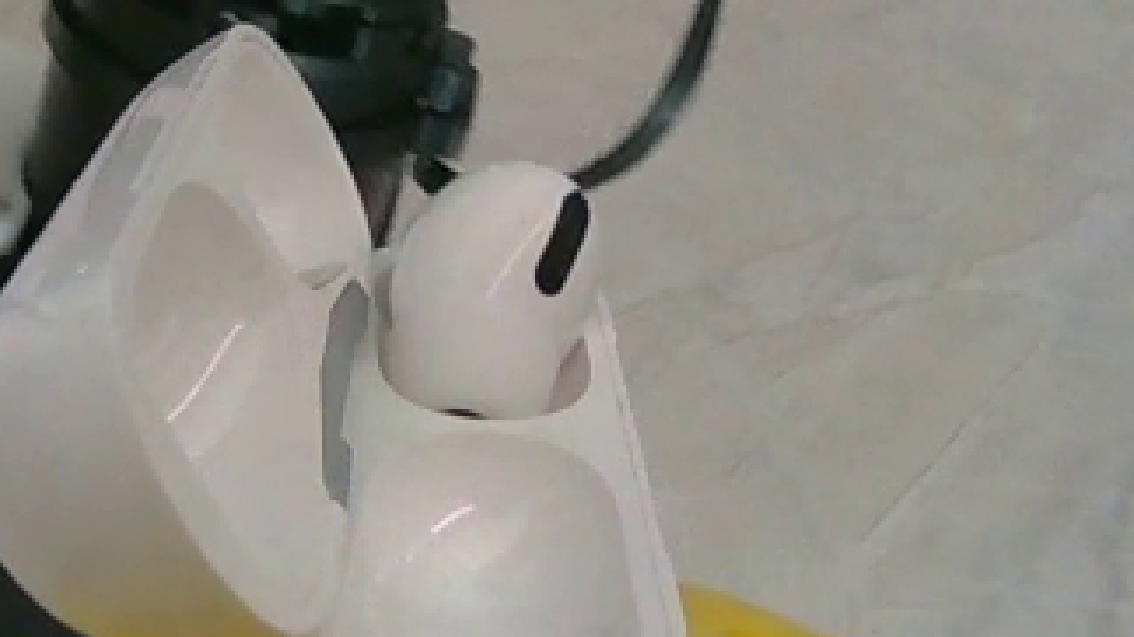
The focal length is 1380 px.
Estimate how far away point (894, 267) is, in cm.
44.3
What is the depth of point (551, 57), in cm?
50.0
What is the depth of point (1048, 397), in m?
0.41
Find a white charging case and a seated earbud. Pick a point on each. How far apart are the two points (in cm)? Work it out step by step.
White charging case: at (474, 631), depth ≈ 7.2 cm
Seated earbud: at (488, 299), depth ≈ 9.5 cm
Gap in the image plane ≈ 1.5 cm
Depth gap = 9.5 - 7.2 = 2.3 cm
Straight-line distance = sqrt(gap in the image plane^2 + depth gap^2) = sqrt(1.5^2 + 2.3^2) = 2.7 cm
